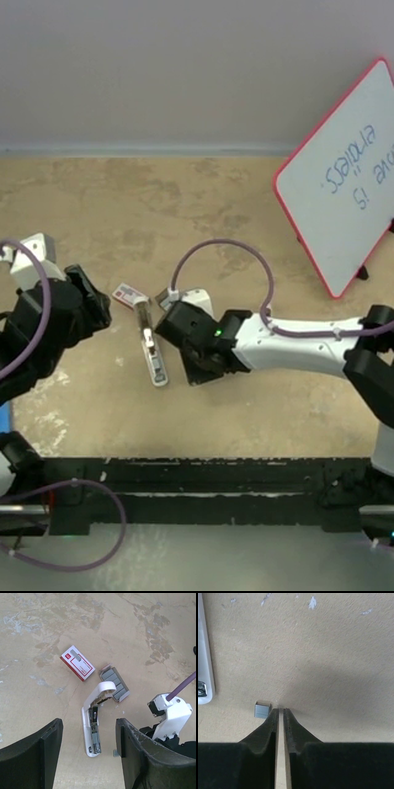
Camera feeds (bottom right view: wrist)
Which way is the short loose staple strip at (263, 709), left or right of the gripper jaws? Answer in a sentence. For the short loose staple strip at (263, 709), it's left.
